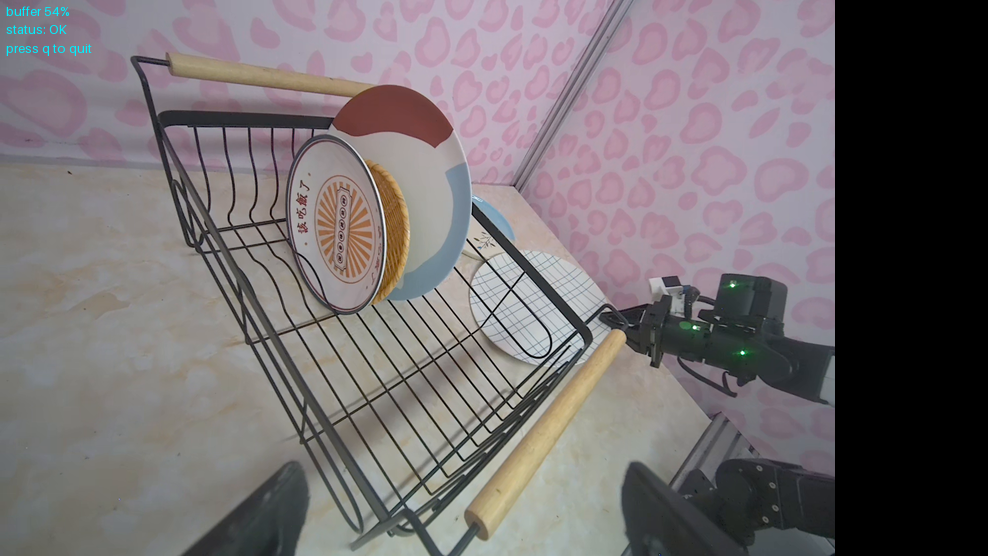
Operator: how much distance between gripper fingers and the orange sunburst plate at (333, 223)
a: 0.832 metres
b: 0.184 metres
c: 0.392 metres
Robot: c
